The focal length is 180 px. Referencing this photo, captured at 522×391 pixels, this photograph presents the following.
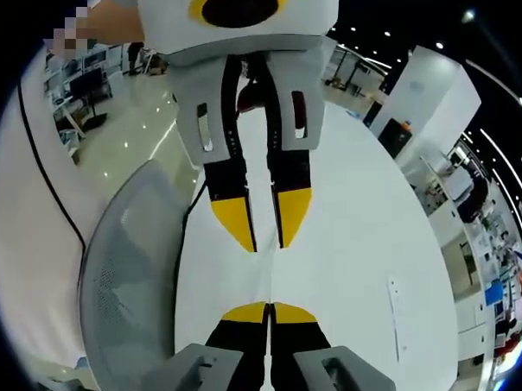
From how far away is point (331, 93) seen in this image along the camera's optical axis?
15.370 feet

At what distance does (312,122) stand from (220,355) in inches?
4.57

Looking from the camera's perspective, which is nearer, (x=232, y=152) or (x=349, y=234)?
(x=232, y=152)

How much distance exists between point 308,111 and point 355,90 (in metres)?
6.661

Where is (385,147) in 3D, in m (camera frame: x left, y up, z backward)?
(-1.801, 0.770, -2.181)

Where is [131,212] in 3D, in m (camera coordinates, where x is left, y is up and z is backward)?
(0.242, -0.025, -0.277)

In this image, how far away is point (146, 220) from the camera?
0.315 meters

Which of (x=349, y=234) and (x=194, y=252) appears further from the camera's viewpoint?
(x=349, y=234)

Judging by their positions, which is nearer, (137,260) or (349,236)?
(137,260)

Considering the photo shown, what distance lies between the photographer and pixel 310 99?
0.282ft

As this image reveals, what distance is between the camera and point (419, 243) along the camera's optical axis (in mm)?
569

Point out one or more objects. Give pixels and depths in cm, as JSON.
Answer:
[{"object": "table", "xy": [352, 217], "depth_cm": 54.9}]

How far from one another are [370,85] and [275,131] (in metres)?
6.386

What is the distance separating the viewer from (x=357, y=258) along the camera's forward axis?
44.8cm

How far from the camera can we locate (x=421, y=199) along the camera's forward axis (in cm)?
205.4

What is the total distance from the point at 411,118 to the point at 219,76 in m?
3.009

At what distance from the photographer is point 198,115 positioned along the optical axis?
89 millimetres

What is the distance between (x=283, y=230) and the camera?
0.118 meters
